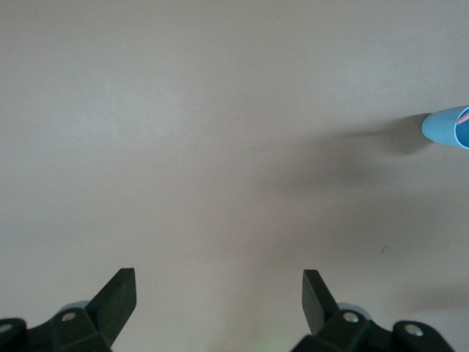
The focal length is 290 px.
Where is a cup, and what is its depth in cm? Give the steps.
Location: (447, 127)
Endpoints: (445, 109), (445, 144)
Span in pixels = 144 − 109 = 35 px
Physical span ≈ 6.6 cm
Depth = focal length × physical span / span in pixels = 290 × 6.6 / 35 = 54.7 cm
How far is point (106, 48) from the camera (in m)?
0.545
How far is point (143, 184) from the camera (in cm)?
59.6
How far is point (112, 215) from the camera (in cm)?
60.7
